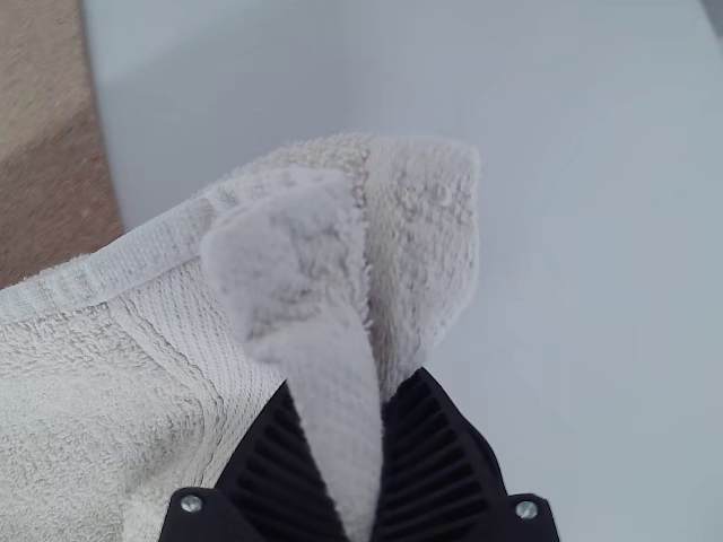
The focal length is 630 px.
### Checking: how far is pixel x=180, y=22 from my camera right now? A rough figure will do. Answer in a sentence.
It's 6 inches away.

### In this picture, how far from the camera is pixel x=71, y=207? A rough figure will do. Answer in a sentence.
Its depth is about 6 inches.

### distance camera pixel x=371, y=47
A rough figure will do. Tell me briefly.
Approximately 6 inches.

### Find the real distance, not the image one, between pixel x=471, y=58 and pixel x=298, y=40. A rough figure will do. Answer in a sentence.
I'd say 2 inches.

